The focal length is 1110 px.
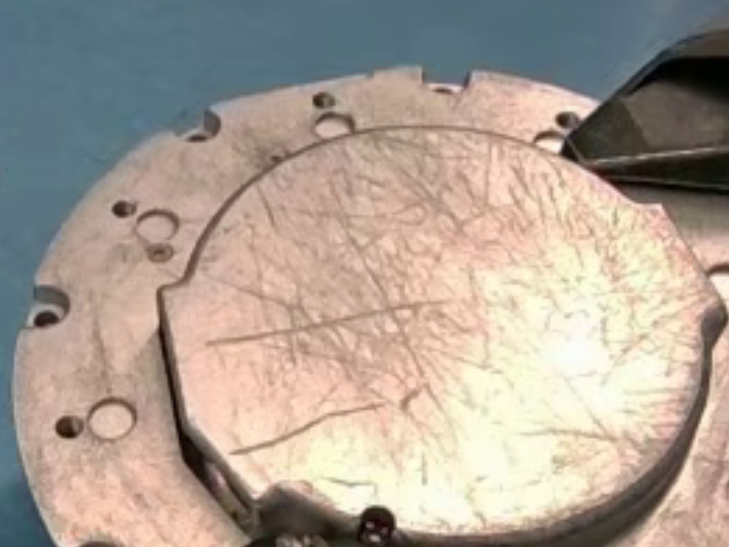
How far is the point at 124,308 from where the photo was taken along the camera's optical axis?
121mm

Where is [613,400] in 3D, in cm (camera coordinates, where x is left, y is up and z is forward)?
(-2.5, -1.3, 11.5)

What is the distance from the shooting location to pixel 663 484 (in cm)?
11.2

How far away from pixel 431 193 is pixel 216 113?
3.1 cm

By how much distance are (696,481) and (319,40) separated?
20.6 centimetres

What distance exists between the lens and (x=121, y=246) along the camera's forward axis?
0.417ft

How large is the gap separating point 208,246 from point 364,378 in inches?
0.95

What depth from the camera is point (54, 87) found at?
0.25 meters

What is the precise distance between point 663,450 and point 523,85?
2.29 inches

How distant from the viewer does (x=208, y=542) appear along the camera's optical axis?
10.2 centimetres

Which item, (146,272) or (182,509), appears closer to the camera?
(182,509)

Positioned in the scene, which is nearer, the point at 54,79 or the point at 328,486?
the point at 328,486

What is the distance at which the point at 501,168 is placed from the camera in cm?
13.4

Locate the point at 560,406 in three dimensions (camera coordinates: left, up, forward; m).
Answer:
(-0.019, -0.014, 0.113)

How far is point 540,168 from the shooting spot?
134 millimetres

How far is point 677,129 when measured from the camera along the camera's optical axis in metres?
0.14

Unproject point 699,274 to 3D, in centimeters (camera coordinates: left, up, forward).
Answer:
(-3.6, -0.1, 12.7)

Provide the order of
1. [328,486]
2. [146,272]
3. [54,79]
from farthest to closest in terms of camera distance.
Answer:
1. [54,79]
2. [146,272]
3. [328,486]

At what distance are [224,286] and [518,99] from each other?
0.05 m

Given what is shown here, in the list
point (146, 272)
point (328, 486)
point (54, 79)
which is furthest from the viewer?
point (54, 79)

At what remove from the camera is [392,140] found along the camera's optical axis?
0.14m

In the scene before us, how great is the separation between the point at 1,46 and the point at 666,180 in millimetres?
178
